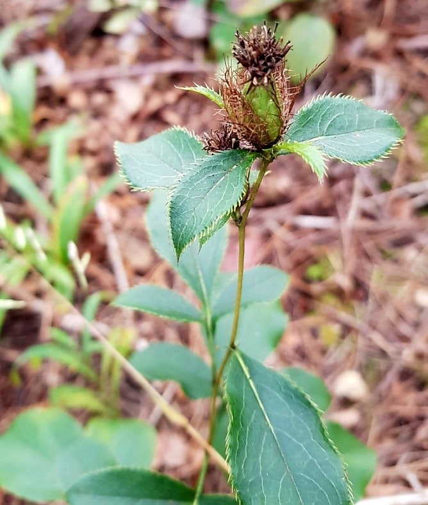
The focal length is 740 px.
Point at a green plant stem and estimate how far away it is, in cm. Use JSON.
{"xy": [239, 273], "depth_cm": 24.9}
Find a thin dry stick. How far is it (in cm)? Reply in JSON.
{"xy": [156, 395], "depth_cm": 33.8}
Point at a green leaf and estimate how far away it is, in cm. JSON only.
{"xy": [346, 129], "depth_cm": 23.6}
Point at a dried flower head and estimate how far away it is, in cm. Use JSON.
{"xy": [258, 89], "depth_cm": 21.9}
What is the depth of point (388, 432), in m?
0.431
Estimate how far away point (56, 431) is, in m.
0.367
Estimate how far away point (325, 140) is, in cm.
23.4
